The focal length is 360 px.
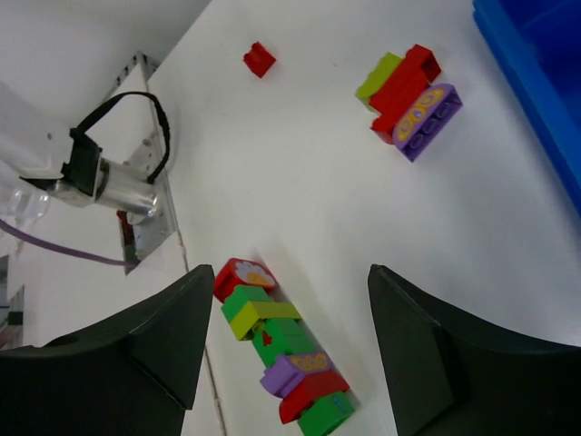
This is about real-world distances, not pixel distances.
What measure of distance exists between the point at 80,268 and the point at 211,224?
351 millimetres

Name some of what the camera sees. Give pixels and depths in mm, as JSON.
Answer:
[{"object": "single small red brick", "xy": [259, 59], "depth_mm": 447}]

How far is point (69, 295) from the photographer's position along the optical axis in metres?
0.650

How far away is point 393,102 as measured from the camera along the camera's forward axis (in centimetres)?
30.4

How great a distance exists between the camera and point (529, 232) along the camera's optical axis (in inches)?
9.89

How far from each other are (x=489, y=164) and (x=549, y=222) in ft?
0.199

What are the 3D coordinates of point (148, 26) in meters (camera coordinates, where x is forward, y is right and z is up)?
(0.682, -0.287, 0.377)

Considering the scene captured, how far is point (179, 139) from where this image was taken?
1.822 ft

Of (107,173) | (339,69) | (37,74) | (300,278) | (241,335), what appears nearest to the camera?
(241,335)

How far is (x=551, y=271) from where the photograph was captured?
23.9cm

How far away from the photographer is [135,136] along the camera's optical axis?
621 mm

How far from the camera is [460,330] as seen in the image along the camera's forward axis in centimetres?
8.1

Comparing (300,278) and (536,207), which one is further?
(300,278)

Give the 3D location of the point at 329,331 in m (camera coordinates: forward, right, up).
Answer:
(0.328, 0.030, -0.101)

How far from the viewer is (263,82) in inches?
18.24

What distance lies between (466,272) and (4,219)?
3.216 ft

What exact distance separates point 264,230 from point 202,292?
0.271 metres

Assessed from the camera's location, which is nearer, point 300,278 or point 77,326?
point 300,278
